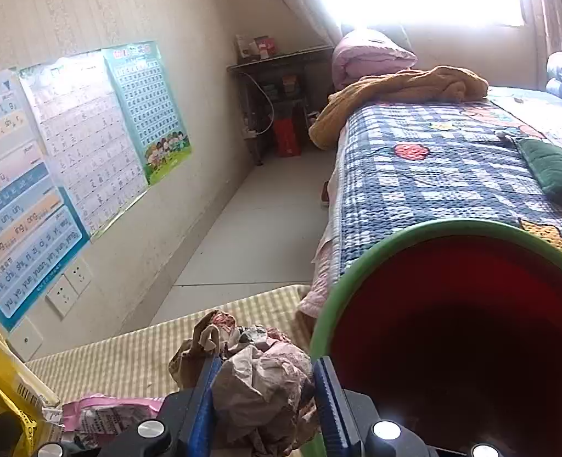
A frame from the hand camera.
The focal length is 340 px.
lens-to-pixel (541,290) distance:
0.225 m.
less depth (pixel (423,127) vs pixel (172,261)):
Pixel (423,127).
relative depth pixel (285,160) wrt pixel (481,263):
2.087 m.
pixel (172,261) → pixel (285,160) length:
1.275 m.
